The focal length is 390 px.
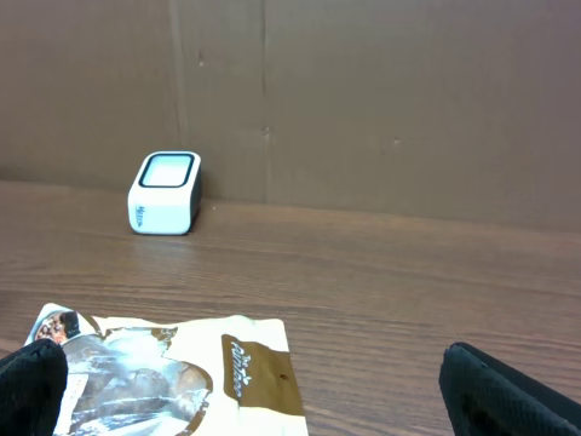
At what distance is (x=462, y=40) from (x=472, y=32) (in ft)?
0.044

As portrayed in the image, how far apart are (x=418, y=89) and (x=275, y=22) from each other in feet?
0.710

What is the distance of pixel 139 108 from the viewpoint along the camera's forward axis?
2.088 ft

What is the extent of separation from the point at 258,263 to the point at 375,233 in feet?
0.599

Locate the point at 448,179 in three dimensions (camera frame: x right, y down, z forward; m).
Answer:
(0.226, -0.055, 0.586)

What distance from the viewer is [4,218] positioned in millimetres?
585

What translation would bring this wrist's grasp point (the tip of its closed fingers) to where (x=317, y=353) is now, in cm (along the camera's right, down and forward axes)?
(3.2, 8.5, 25.7)

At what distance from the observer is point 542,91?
52.0cm

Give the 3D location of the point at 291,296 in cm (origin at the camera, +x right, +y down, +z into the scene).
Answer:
(0.0, 8.4, 42.6)

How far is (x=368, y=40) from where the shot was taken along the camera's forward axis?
20.96 inches

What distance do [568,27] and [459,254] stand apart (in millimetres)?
295

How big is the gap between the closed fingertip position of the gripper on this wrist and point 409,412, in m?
0.253

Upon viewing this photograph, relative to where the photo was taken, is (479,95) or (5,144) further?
(5,144)

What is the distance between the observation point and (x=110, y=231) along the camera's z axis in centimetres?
55.0

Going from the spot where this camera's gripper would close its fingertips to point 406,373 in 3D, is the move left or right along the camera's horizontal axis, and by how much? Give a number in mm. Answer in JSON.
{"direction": "right", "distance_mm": 104}

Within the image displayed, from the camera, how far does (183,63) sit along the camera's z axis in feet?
1.940

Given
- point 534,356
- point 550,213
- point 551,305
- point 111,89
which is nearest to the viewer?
point 534,356

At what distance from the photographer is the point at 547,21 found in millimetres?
489

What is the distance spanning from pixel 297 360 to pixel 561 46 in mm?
482

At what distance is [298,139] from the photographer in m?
0.605

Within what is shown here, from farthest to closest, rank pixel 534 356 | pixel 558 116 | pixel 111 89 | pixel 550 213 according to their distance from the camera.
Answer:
pixel 111 89
pixel 550 213
pixel 558 116
pixel 534 356

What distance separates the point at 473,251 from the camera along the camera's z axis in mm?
526

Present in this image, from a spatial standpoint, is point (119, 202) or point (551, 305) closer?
point (551, 305)

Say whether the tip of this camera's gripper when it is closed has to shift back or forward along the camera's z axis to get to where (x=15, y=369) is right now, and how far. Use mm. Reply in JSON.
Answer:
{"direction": "back", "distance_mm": 23}

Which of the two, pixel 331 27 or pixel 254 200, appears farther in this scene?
pixel 254 200

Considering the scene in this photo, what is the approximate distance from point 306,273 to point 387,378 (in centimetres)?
16.4

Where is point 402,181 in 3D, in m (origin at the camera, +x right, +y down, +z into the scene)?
(0.164, -0.055, 0.600)
